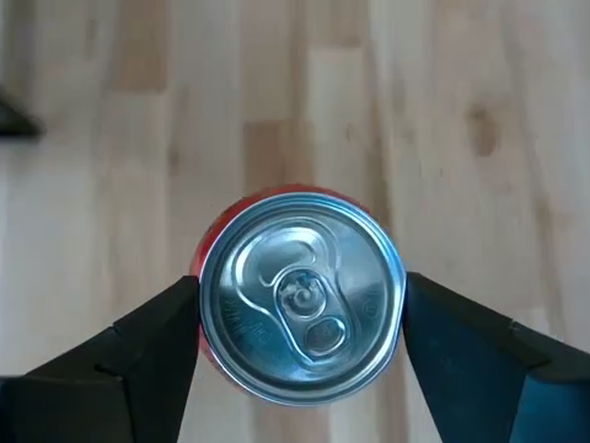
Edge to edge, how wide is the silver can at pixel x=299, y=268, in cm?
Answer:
About 5.3 centimeters.
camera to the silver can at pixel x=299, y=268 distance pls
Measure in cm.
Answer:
About 10.2 centimeters.
